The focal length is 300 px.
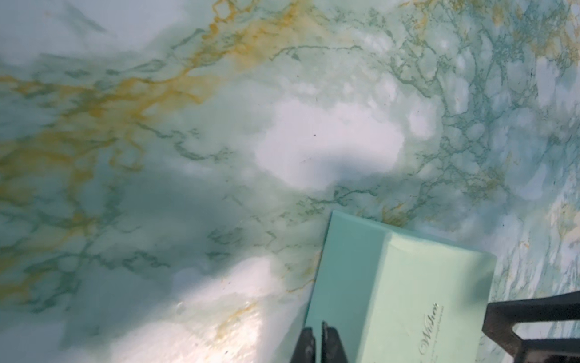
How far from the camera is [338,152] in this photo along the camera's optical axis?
0.139 m

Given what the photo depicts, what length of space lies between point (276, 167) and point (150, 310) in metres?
0.065

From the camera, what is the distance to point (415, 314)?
122 millimetres

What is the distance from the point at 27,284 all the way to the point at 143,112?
55mm

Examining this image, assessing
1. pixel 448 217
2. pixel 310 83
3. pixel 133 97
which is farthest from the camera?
pixel 448 217

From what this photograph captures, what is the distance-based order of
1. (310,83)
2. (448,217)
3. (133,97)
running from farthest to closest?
(448,217) > (310,83) > (133,97)

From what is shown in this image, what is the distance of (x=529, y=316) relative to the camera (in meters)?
0.150

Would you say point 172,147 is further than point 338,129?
No

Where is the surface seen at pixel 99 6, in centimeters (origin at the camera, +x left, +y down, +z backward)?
(5.4, -4.7, -8.9)

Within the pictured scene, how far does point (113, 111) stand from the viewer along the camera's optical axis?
93 mm

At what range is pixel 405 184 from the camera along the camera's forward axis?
0.544 ft

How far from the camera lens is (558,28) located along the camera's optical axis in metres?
0.264

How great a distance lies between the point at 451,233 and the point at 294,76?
0.149 m

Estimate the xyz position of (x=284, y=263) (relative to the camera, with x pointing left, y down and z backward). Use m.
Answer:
(0.002, 0.033, -0.129)

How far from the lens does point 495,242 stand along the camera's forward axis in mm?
230

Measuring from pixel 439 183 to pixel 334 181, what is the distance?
3.35 inches

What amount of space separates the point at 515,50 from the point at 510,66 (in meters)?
0.016

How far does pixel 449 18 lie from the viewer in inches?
6.83

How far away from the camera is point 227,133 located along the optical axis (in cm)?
11.1

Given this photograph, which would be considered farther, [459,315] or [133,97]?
[459,315]

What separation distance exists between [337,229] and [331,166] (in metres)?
0.027

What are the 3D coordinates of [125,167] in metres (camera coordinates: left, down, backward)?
(0.051, -0.004, -0.096)
